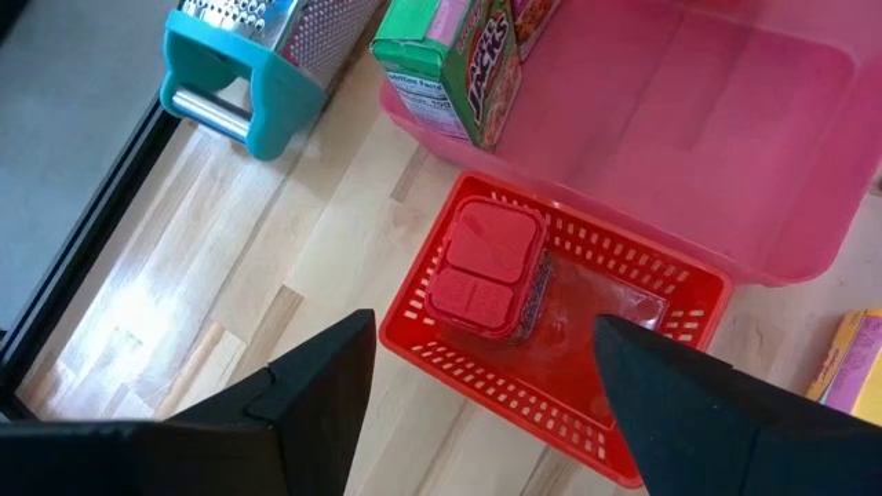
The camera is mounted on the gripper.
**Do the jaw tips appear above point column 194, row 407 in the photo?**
Yep.

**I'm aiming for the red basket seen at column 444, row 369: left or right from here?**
left

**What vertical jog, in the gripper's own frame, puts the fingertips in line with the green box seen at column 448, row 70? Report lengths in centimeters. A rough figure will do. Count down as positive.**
-6

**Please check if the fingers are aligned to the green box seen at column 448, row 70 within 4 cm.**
Nope.

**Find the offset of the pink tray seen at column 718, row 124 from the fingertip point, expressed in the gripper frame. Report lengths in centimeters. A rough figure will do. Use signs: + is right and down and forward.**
(+17, -4, +20)

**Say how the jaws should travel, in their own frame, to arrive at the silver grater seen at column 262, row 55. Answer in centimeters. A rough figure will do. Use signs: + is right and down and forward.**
(-13, -8, +22)

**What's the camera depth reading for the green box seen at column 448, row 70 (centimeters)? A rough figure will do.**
21

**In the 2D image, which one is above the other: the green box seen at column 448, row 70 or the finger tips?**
The green box seen at column 448, row 70.

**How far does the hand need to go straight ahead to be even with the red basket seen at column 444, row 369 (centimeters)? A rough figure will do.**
11

